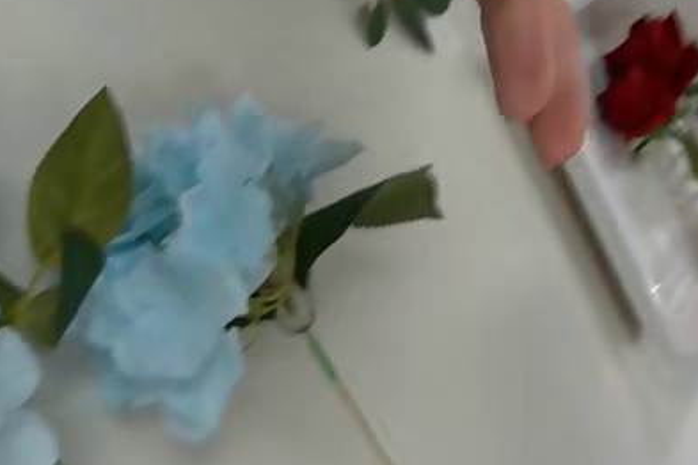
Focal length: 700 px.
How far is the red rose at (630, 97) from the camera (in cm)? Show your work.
True span ≈ 6.3 cm
Edges: (613, 80), (660, 127)
Span in the image = √((660 − 613)² + (127 − 80)²) = 66 px
Depth = focal length × true span / span in the image = 700 × 6.3 / 66 = 66.8 cm
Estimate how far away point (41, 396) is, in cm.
29.5
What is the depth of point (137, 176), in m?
0.293
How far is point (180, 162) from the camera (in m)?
0.292
